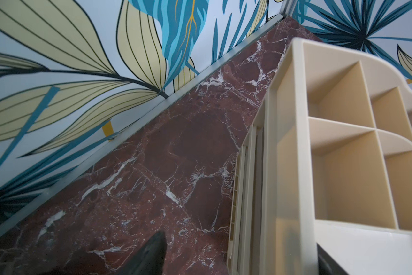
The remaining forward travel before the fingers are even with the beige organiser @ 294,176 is 0.007 m.
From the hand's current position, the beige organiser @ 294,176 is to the right.
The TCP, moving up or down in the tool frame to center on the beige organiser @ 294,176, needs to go 0.036 m up.
